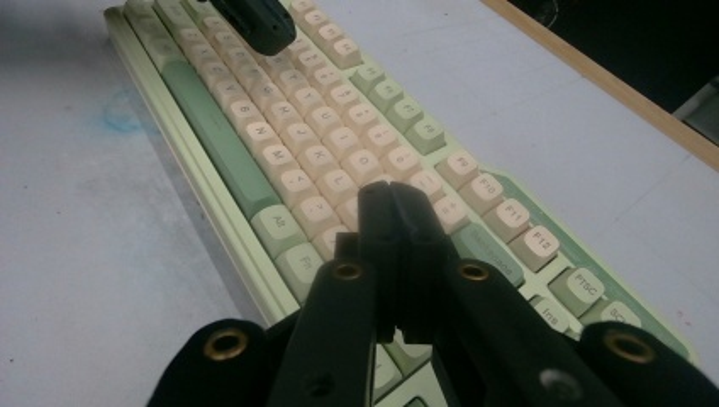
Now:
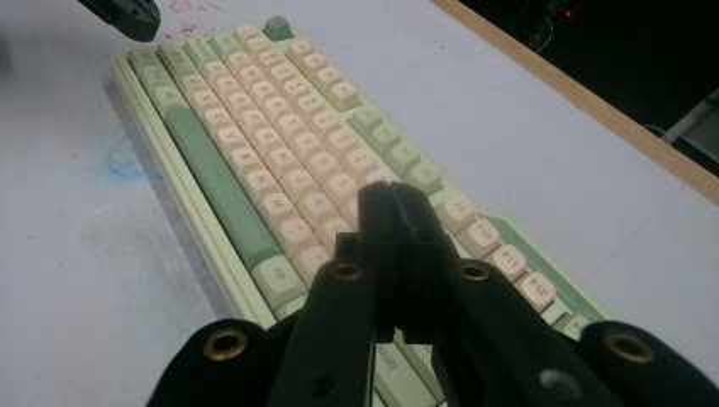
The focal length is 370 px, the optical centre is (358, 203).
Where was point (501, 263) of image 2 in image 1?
[504, 217]
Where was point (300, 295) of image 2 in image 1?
[301, 243]
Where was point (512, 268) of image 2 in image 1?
[516, 222]
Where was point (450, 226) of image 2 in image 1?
[452, 180]
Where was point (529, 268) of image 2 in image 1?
[533, 223]
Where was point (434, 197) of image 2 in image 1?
[437, 154]
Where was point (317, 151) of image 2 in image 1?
[319, 105]
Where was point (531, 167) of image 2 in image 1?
[535, 132]
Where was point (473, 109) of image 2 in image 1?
[477, 75]
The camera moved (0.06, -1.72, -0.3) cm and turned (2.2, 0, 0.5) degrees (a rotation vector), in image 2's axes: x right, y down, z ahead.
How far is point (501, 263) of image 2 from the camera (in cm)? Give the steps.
Same point in image 1: (504, 217)
Lens distortion: small
With the camera's turn undone = (504, 217) rotated by (-2.2, 0, -0.5) degrees = (504, 230)
Parallax in y = 230 - 263 = -33 px
Pixels from centre = 230 - 203 = 27 px
Depth = (focal length * move down - pixels from centre * move ahead) / parallax = (370 * (-1.72) - 27 * (-0.3)) / (-33) = (-636.4 - (-8.1)) / (-33) = -628.3 / (-33) = 19.0 cm
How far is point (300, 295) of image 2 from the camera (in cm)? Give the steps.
Same point in image 1: (301, 243)
Lens distortion: small
With the camera's turn undone = (301, 243) rotated by (-2.2, 0, -0.5) degrees = (301, 258)
Parallax in y = 258 - 295 = -37 px
Pixels from centre = 258 - 203 = 55 px
Depth = (focal length * move down - pixels from centre * move ahead) / parallax = (370 * (-1.72) - 55 * (-0.3)) / (-37) = (-636.4 - (-16.5)) / (-37) = -619.9 / (-37) = 16.8 cm
